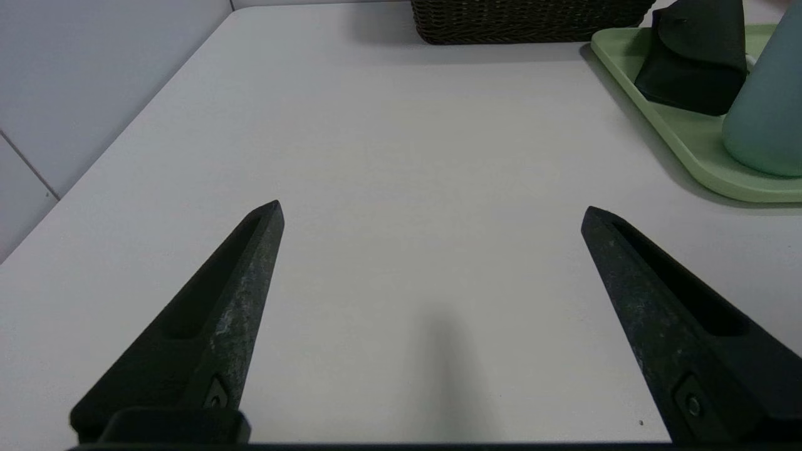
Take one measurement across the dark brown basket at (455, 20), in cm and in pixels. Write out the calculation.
Actual size ~ 23.4 cm
Edges: (416, 22), (640, 22)
Size in pixels = 640 - 416 = 224 px
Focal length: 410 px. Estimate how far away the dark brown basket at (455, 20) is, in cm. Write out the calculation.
Distance = focal length * actual size / size in pixels = 410 * 23.4 / 224 = 42.8 cm
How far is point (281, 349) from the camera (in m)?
0.196
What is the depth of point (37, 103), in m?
0.268
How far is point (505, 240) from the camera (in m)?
0.238
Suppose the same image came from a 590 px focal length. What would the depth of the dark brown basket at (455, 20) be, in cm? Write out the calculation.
Distance = focal length * actual size / size in pixels = 590 * 23.4 / 224 = 61.6 cm
